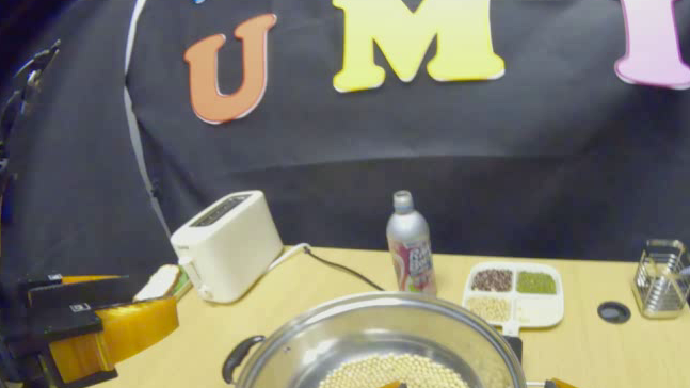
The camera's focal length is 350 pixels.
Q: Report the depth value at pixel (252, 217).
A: 28.0 inches.
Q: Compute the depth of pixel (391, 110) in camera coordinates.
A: 26.1 inches.
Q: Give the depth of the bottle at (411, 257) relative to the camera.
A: 19.4 inches.
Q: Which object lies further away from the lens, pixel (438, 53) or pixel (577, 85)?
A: Pixel (438, 53).
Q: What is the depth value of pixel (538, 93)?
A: 20.5 inches.
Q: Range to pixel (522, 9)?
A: 19.3 inches.
